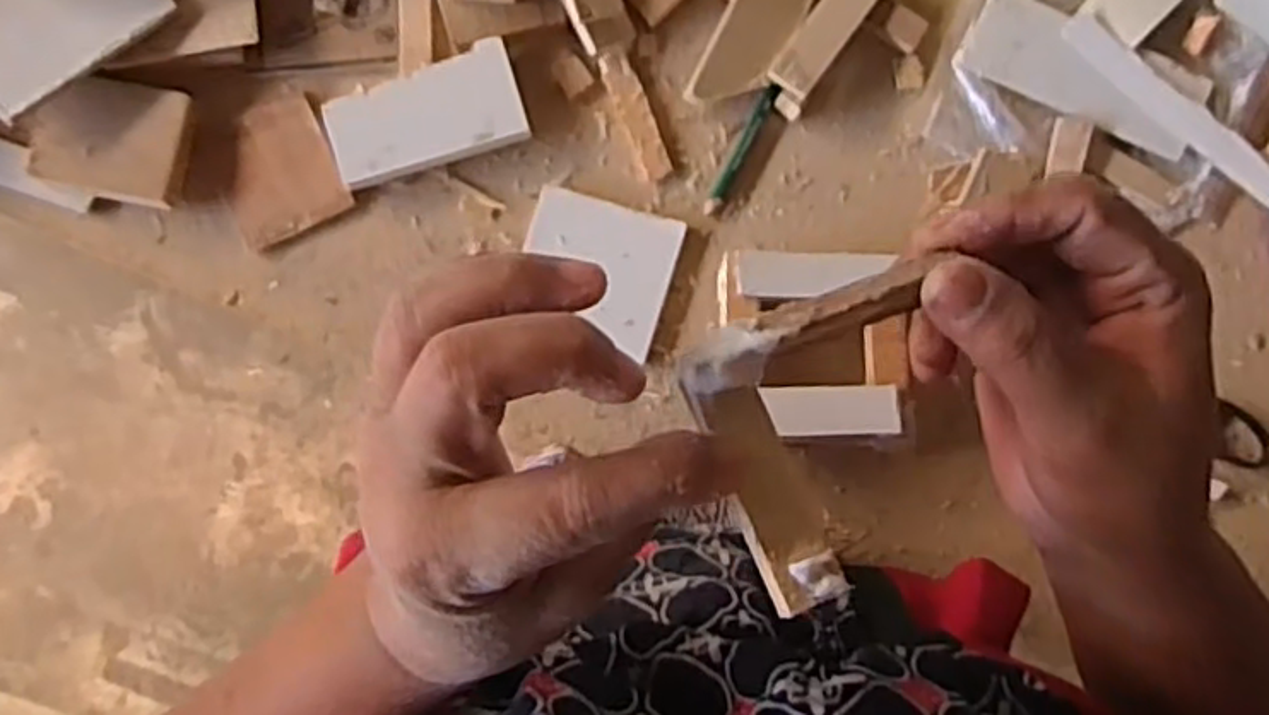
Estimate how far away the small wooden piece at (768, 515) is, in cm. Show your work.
Edge pixels: (727, 390), (813, 607)
Real size ~ 5.7 cm
Size in pixels = sqrt((813 - 727)**2 + (607 - 390)**2) = 233 px
Focal length ~ 1020 px
Distance = focal length * real size / size in pixels = 1020 * 5.7 / 233 = 25.0 cm
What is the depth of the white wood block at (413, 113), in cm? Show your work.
Edge pixels: (329, 145), (517, 83)
Real size ~ 10.6 cm
Size in pixels = sqrt((517 - 329)**2 + (145 - 83)**2) = 198 px
Distance = focal length * real size / size in pixels = 1020 * 10.6 / 198 = 54.6 cm
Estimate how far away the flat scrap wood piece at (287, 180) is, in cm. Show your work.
Edge pixels: (250, 107), (304, 232)
Real size ~ 7.3 cm
Size in pixels = sqrt((304 - 250)**2 + (232 - 107)**2) = 136 px
Distance = focal length * real size / size in pixels = 1020 * 7.3 / 136 = 54.8 cm
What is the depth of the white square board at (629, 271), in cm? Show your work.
Edge pixels: (522, 248), (668, 293)
Real size ~ 8.2 cm
Size in pixels = sqrt((668 - 522)**2 + (293 - 248)**2) = 153 px
Distance = focal length * real size / size in pixels = 1020 * 8.2 / 153 = 54.7 cm
